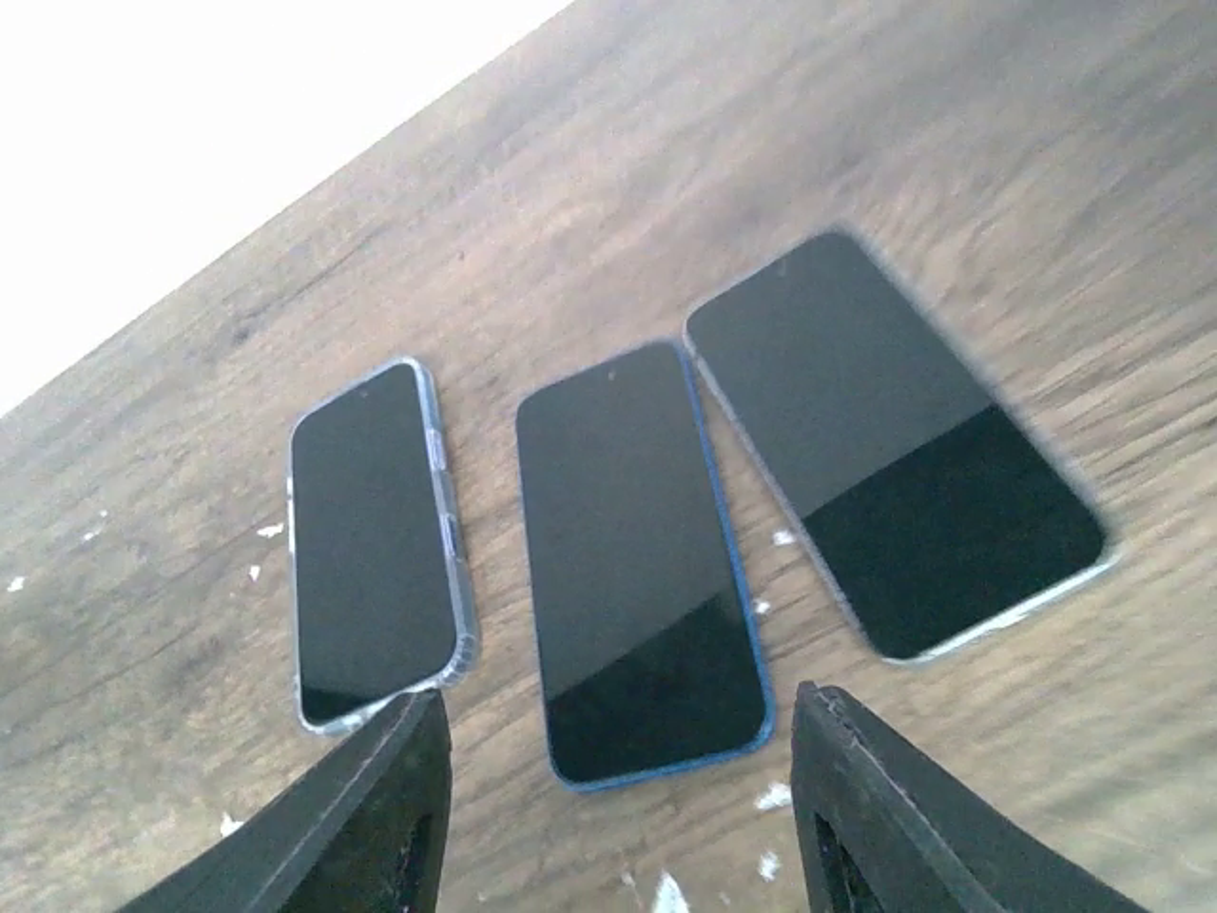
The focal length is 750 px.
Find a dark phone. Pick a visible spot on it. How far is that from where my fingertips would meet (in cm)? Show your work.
Where the fingertips would meet: pixel (620, 734), depth ≈ 9.5 cm
Dark phone: pixel (653, 679), depth ≈ 22.3 cm
Ahead = object depth − fingertip depth = 22.3 − 9.5 = 12.8 cm
Right of the fingertips ≈ 1.0 cm
Down from the fingertips ≈ 3.0 cm
Total distance = √(ahead² + right² + down²) = √(12.8² + 1.0² + 3.0²) = 13.2 cm
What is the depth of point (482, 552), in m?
0.280
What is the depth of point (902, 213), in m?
0.270
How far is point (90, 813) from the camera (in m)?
0.302
